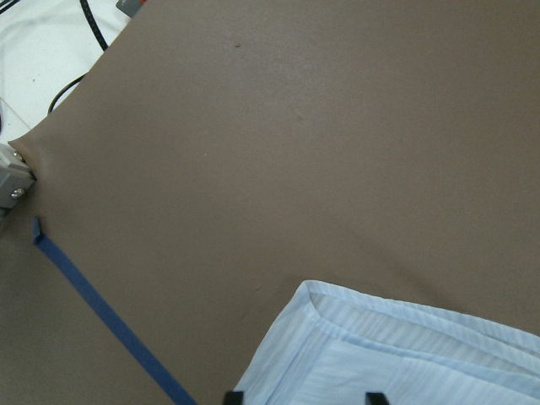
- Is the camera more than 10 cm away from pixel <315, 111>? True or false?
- true
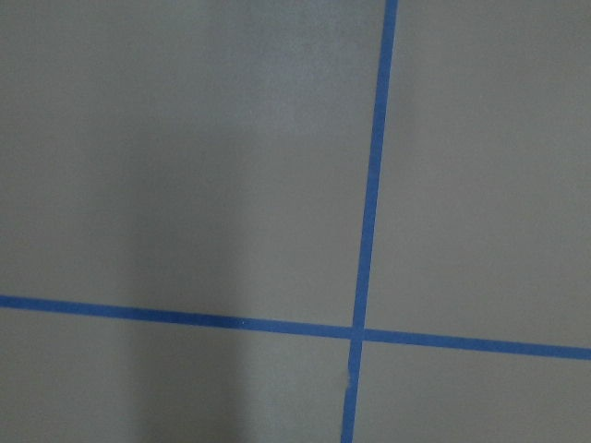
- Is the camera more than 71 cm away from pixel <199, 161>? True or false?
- false
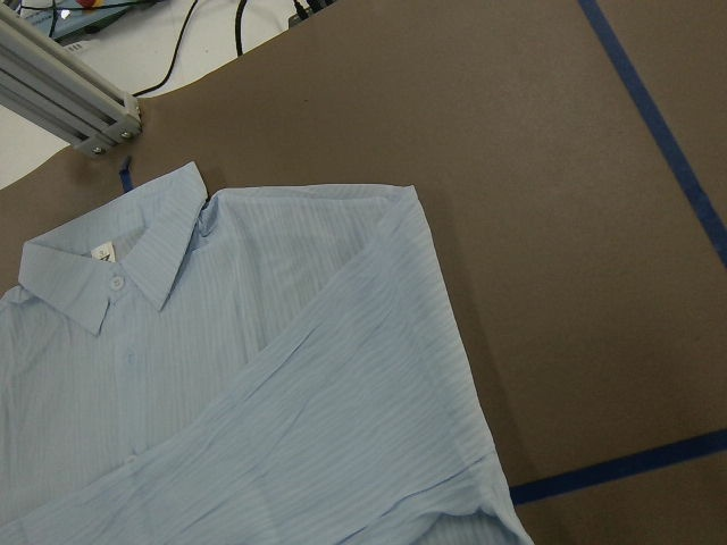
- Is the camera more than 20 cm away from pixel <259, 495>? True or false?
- true
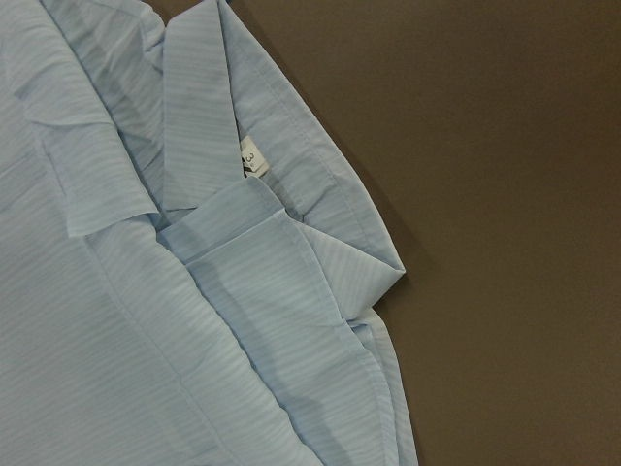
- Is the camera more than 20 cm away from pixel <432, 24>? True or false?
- true
